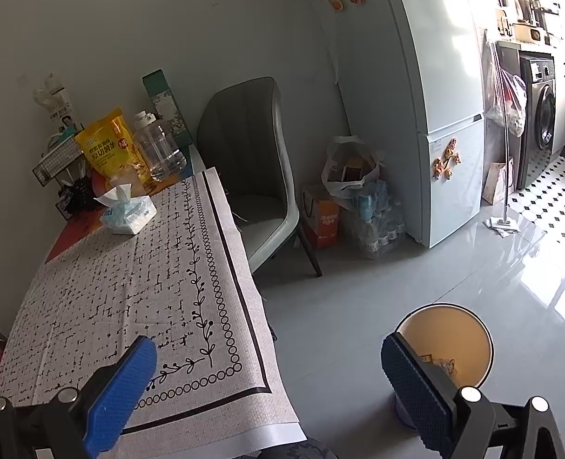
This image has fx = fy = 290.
Input: Point 441,395 vs point 311,368: is the first one farther from the camera? (Y/N)
Output: N.
Input: Depth to the fridge located at 421,89, please.
Output: In this image, the depth of the fridge located at 421,89 is roughly 80.6 centimetres.
Input: How far back from the lens is the round yellow waste bin?
Output: The round yellow waste bin has a depth from the camera of 62.0 centimetres.
Input: Depth-wise, point 243,115 or point 499,187: which comes first?
Output: Out of point 243,115 and point 499,187, closest to the camera is point 243,115.
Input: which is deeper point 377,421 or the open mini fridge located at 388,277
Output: I'd need a view that shows the open mini fridge, and this one doesn't.
Input: What depth would a depth sensor at the camera report for the grey chair located at 258,168?
Output: Relative to the camera, the grey chair located at 258,168 sits at a depth of 108.1 centimetres.
